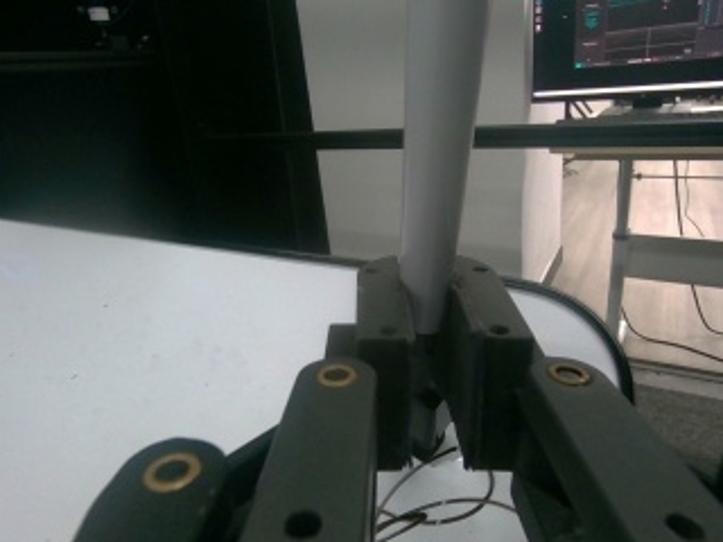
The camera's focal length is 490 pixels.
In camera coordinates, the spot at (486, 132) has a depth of 0.9 m.
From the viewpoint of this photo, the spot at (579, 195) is 3.2 m away.
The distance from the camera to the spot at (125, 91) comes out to 1.2 m.
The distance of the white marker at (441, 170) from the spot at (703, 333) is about 2.0 m.
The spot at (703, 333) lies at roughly 1.7 m from the camera.
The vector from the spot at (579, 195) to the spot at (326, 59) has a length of 2.3 m.
